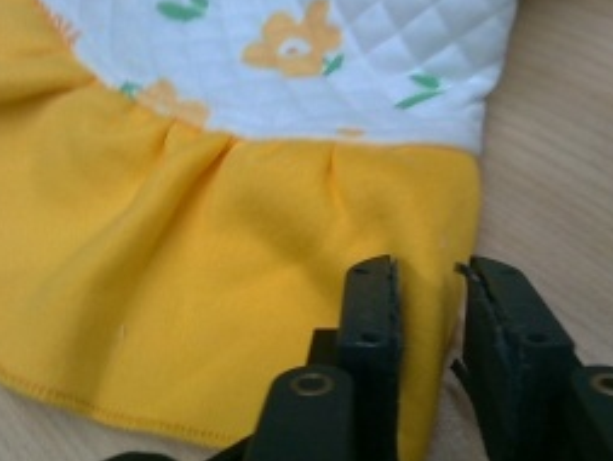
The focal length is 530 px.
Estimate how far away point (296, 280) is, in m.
0.111
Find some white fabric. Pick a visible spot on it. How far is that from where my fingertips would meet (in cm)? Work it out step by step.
Where the fingertips would meet: at (425, 297), depth: about 11.2 cm
White fabric: at (158, 30), depth: about 16.0 cm
Forward = object depth - fingertip depth = 16.0 - 11.2 = 4.8 cm
Right of the fingertips: about -7.8 cm
Down from the fingertips: about -7.9 cm
Distance = sqrt(forward^2 + right^2 + down^2) = sqrt(4.8^2 + (-7.8)^2 + (-7.9)^2) = 12.1 cm
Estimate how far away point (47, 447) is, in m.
0.109
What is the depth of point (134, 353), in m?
0.105
